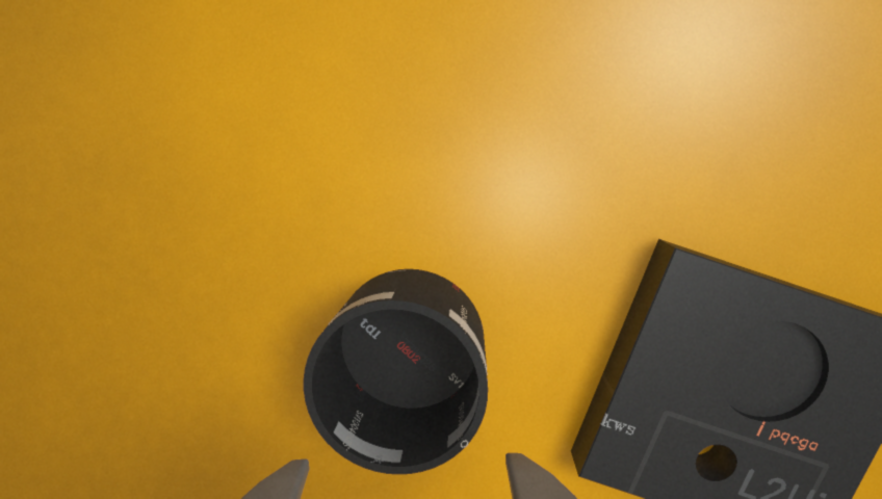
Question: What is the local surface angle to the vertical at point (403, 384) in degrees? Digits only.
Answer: 90

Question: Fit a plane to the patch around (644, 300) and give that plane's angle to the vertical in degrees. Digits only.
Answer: 0

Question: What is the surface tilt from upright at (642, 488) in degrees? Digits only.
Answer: 90

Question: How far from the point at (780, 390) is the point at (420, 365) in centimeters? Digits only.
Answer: 13.3

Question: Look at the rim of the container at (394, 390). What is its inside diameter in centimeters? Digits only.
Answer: 5.4

